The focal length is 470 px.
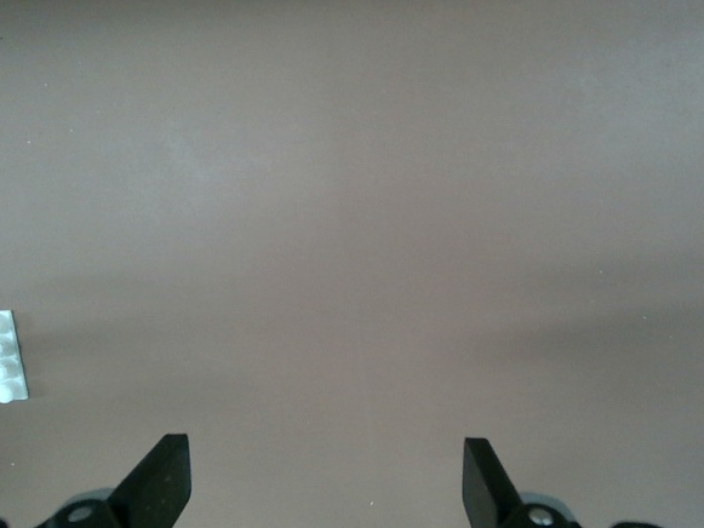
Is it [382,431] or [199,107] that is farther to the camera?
[382,431]

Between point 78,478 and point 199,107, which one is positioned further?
point 78,478

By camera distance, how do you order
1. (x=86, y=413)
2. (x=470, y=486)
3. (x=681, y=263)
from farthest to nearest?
(x=86, y=413)
(x=681, y=263)
(x=470, y=486)

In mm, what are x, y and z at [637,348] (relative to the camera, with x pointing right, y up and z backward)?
(355, -104, -567)

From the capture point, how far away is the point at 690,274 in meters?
0.549

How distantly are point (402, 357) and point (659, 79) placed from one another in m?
0.439

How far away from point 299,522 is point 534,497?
1.060 feet

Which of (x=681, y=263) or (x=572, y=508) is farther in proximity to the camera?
(x=572, y=508)

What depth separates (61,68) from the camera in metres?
0.581

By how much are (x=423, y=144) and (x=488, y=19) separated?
15.3cm

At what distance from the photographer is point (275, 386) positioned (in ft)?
2.032

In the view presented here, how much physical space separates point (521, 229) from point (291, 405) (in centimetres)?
37.1

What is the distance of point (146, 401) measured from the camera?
640 millimetres

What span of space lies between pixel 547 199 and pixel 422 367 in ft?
0.842

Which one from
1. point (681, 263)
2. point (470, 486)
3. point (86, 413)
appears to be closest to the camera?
point (470, 486)

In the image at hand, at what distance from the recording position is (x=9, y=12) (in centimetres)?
57.7

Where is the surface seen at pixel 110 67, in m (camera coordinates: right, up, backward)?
(-0.292, 0.238, -0.575)

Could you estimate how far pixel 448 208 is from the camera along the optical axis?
564 mm

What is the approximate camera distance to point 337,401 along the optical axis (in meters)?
0.614

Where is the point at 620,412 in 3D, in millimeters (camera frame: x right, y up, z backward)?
(343, -189, -581)

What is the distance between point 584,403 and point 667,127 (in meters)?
0.345

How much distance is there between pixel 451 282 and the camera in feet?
1.893

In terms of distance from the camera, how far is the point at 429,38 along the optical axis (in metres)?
0.537
